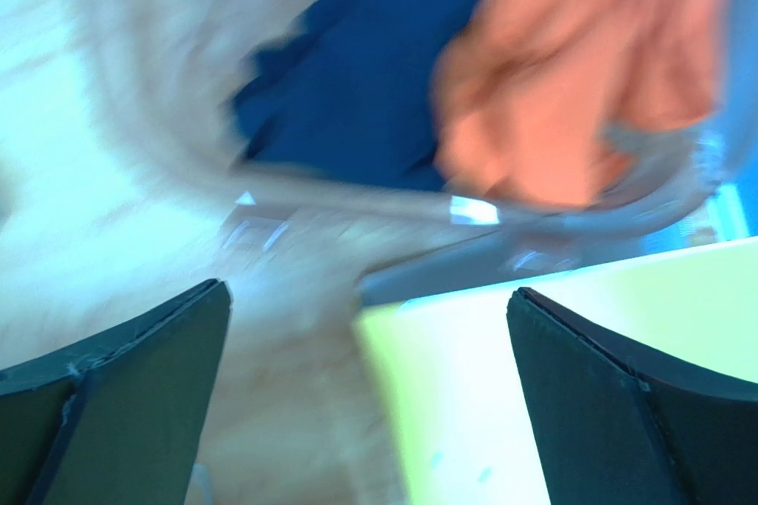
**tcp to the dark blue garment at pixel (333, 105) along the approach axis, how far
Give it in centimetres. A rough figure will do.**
Approximately 14cm

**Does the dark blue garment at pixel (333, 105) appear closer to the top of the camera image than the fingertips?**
Yes

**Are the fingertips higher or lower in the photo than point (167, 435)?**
Higher

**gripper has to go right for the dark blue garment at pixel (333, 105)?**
No

